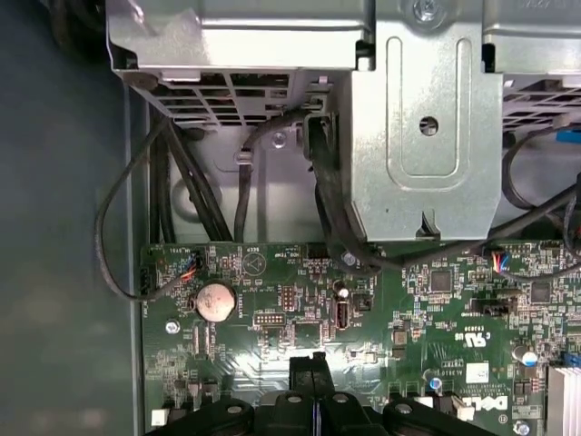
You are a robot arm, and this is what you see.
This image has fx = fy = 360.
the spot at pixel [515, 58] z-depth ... 11.3 centimeters.
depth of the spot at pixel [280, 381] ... 19.6 centimeters.
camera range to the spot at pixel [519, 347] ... 20.0 centimeters.
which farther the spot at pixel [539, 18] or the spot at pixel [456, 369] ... The spot at pixel [456, 369].
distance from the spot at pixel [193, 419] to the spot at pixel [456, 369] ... 16.3 centimeters.
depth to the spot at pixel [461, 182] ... 11.2 centimeters.
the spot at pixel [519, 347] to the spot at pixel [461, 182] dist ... 14.3 centimeters.
